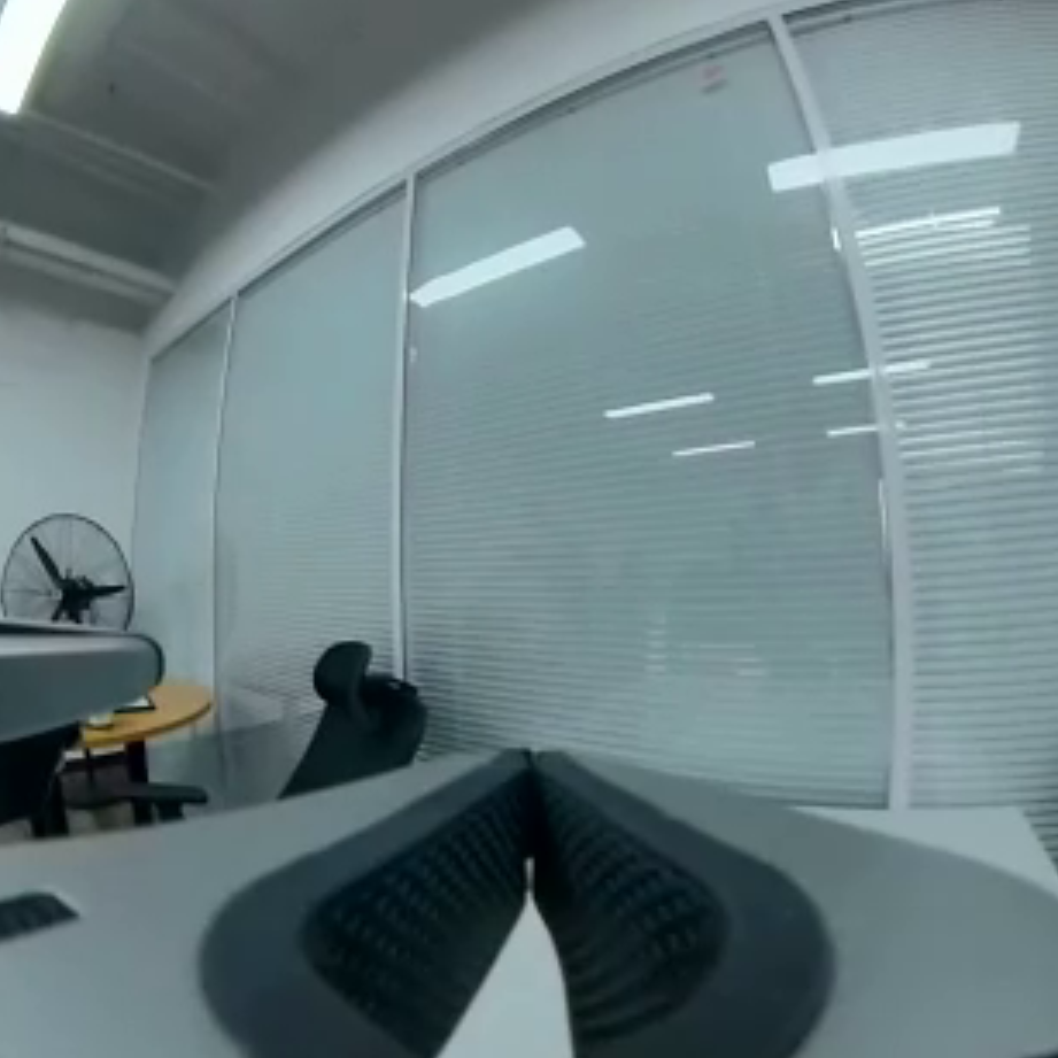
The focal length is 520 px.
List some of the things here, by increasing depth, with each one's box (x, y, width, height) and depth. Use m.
1. fluorescent ceiling light: [769, 121, 251, 72], 0.754 m
2. black mesh office chair: [283, 641, 144, 155], 0.985 m
3. fluorescent ceiling light: [410, 227, 176, 80], 1.171 m
4. round wooden table: [79, 679, 135, 72], 1.402 m

